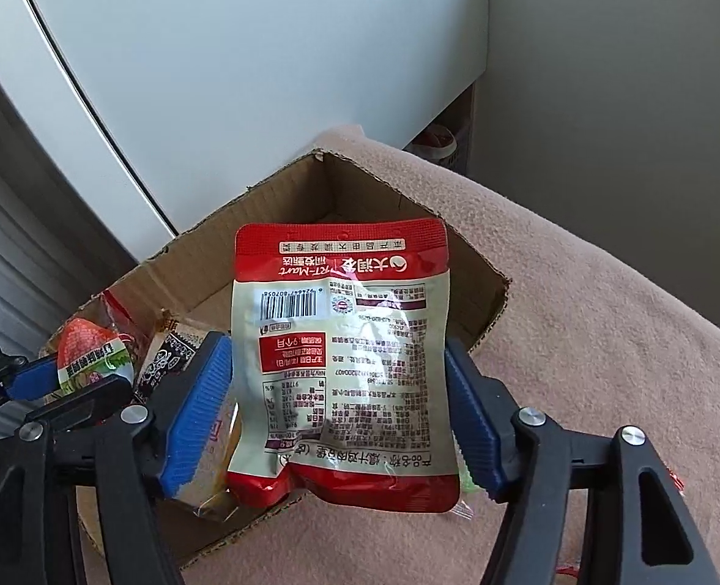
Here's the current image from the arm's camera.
- pixel column 65, row 355 distance from lens: 13.9 cm.
- pixel column 170, row 32 distance from lens: 18.4 cm.
- pixel column 436, row 247 distance from lens: 13.1 cm.
